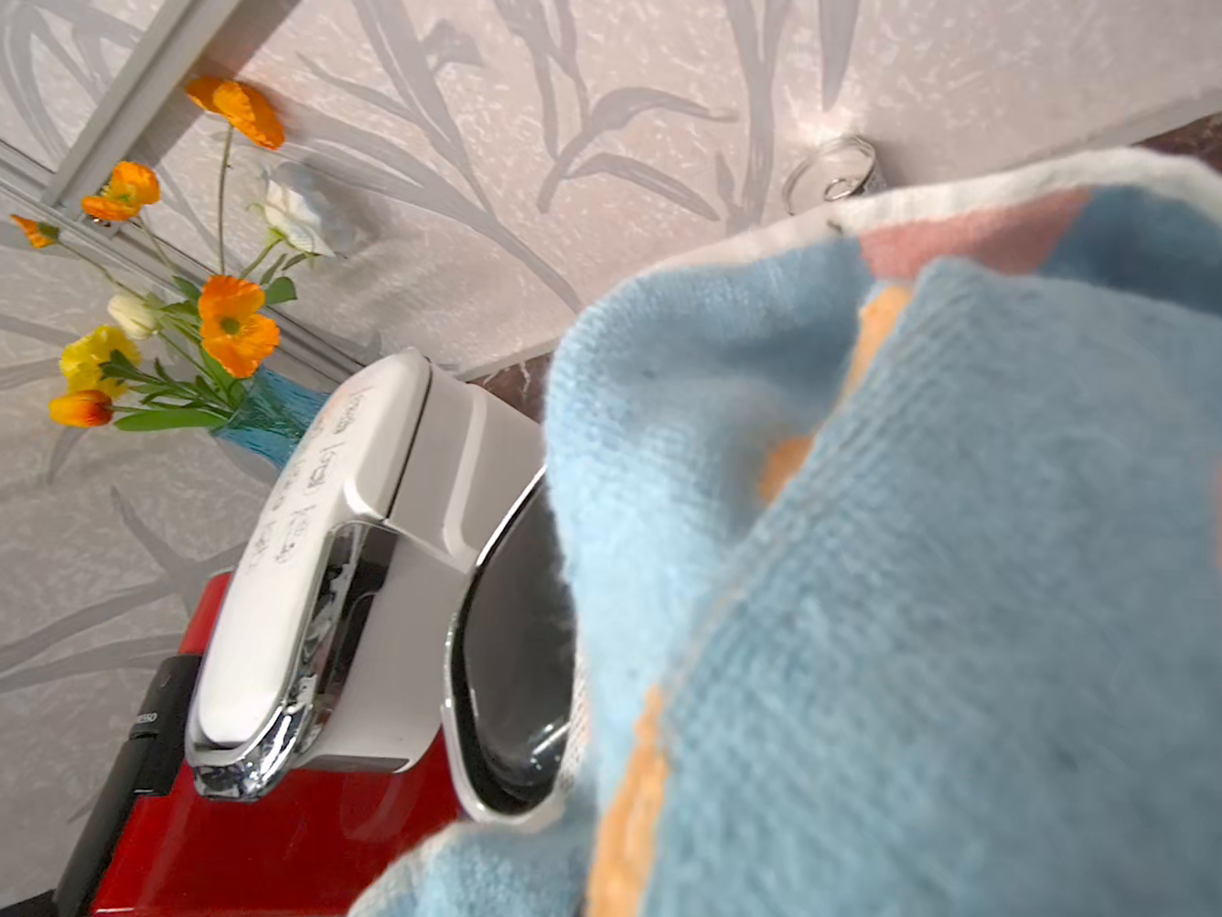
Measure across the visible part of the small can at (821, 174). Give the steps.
Real size ≈ 7.4 cm
Opposite edges: (785, 184), (876, 159)
Apparent size = √((876 − 785)² + (184 − 159)²) = 94 px
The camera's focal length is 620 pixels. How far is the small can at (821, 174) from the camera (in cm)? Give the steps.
Depth = focal length × real size / apparent size = 620 × 7.4 / 94 = 48.8 cm
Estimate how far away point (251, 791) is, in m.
0.241
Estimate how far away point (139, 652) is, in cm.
66.2
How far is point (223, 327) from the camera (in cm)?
48.6
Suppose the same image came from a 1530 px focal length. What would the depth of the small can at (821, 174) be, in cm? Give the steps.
Depth = focal length × real size / apparent size = 1530 × 7.4 / 94 = 120.4 cm
